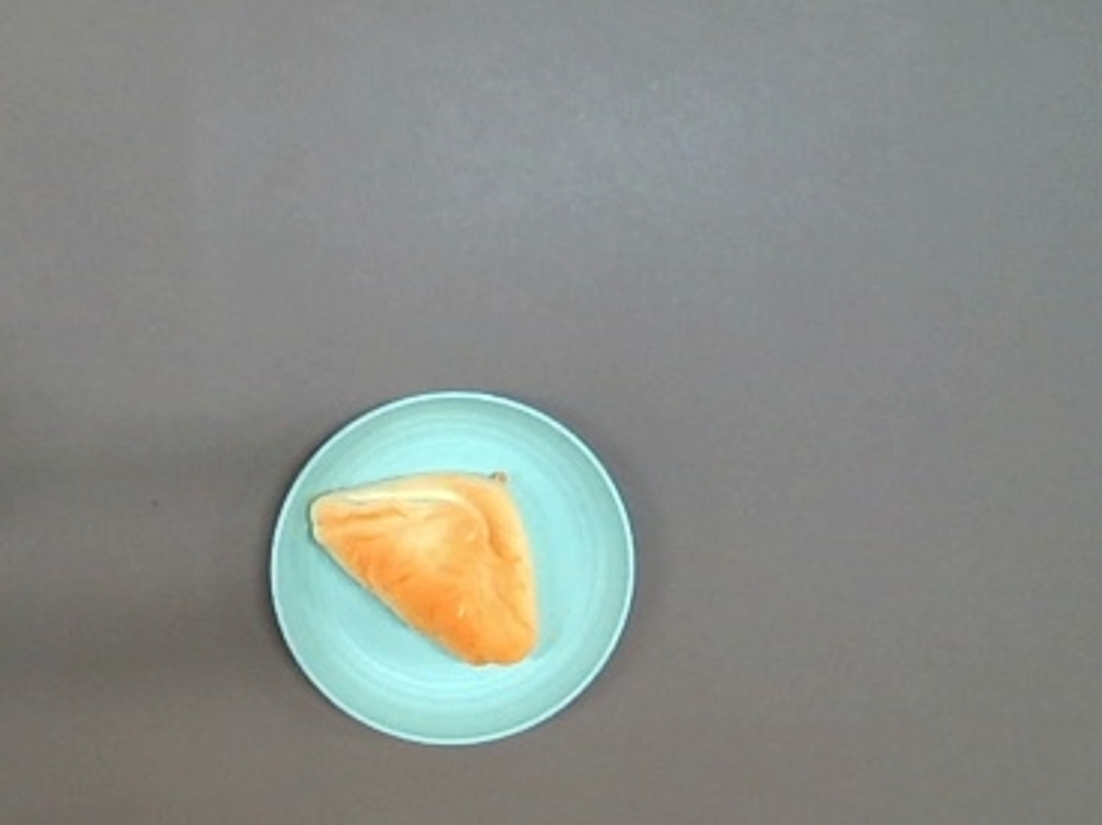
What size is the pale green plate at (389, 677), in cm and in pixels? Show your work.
Physical size ~ 19.9 cm
Edges: (273, 567), (631, 567)
Size in the image = 631 - 273 = 358 px
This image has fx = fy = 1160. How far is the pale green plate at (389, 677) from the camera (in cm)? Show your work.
Depth = focal length * physical size / size in the image = 1160 * 19.9 / 358 = 64.5 cm
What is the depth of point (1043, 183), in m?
0.62
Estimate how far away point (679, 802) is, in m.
0.68
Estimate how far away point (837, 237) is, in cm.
62.8
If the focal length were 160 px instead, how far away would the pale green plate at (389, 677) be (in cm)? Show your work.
Depth = focal length * physical size / size in the image = 160 * 19.9 / 358 = 8.9 cm
